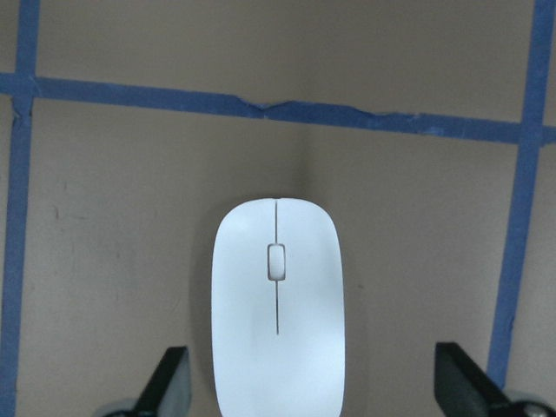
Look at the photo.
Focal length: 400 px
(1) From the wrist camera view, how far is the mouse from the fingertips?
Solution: approximately 0.031 m
